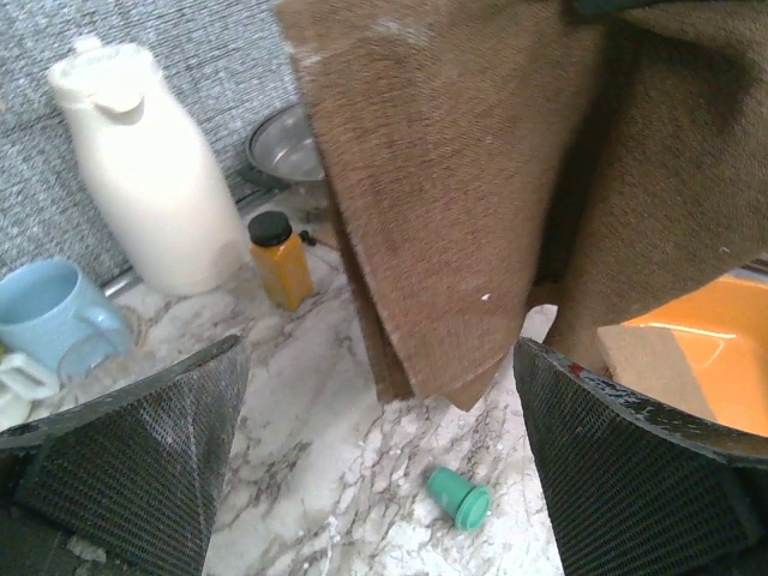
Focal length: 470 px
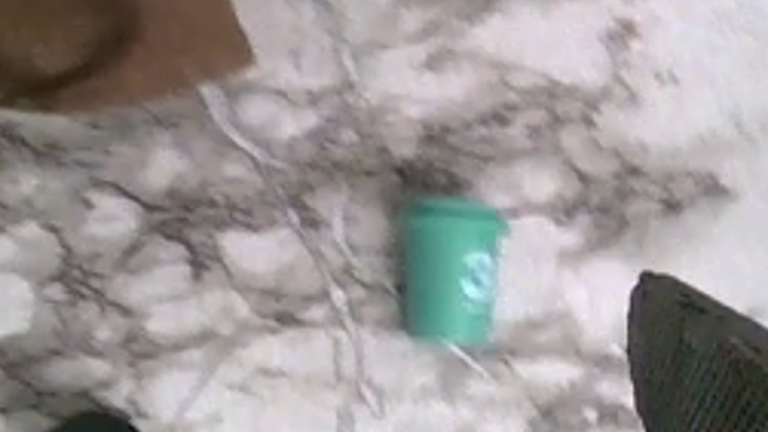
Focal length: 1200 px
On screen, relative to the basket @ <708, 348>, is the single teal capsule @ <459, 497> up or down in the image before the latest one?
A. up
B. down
B
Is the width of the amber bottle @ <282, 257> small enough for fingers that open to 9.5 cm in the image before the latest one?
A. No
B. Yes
B
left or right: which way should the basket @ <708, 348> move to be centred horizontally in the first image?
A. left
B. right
A
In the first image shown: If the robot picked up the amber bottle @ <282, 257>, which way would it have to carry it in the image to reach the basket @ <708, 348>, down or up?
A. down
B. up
A
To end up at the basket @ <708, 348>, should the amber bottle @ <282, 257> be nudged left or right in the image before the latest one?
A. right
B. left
A
